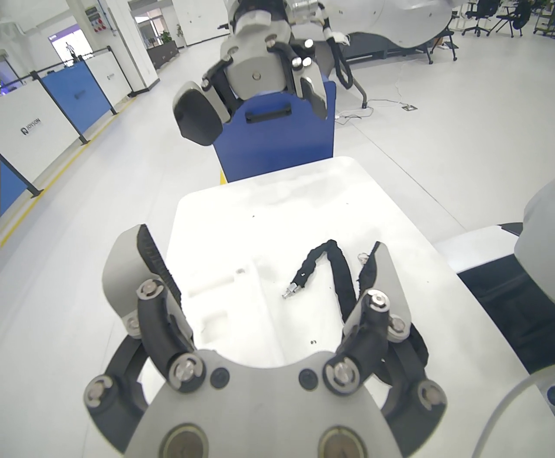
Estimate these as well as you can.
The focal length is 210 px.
Depth ordering question: the point at (201,96) in front of the point at (468,209) relative to the camera? Reply YES or NO. -> YES
Let me check the distance from the point at (201,96) to the point at (52,353). Answer in m. -> 1.616m
How far is the point at (122,33) to the point at (468,209), in m? -> 6.688m
i need the depth for the point at (52,353)
Answer in m. -> 1.043m
distance from the point at (161,291) to the point at (424,55), in m? -> 5.156m
i need the depth for the point at (78,154)
Answer in m. -> 3.066m
